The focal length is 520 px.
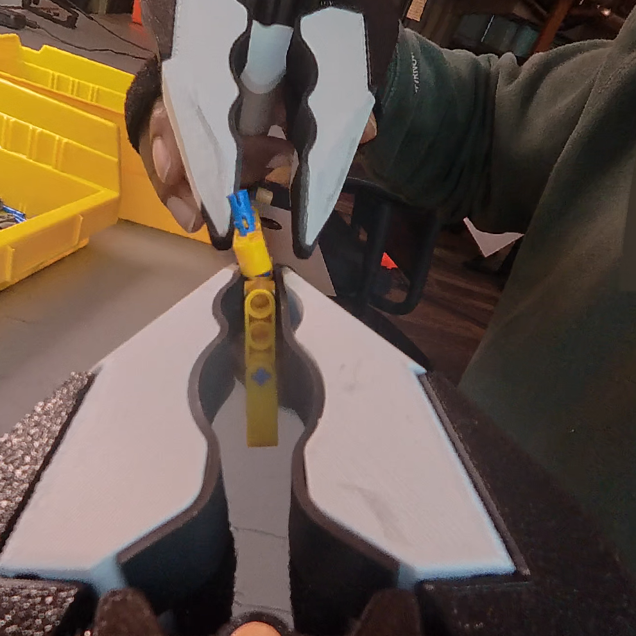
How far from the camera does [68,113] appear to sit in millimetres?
391

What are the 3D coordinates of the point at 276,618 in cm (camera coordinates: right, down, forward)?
(-1.7, 11.9, 20.0)

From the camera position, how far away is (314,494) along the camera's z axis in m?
0.074

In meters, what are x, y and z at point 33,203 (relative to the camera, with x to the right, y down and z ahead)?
(-0.243, -0.096, 0.418)

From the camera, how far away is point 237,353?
5.62 inches

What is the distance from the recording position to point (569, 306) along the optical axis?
0.278m

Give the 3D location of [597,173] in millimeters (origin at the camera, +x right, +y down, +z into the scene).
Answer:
(158, -82, 316)

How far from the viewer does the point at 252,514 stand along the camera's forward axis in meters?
0.255

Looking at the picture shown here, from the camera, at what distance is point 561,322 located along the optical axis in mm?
278

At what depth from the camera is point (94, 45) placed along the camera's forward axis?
102.0cm

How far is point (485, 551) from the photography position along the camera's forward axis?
6.8cm

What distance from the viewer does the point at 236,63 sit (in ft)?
0.590
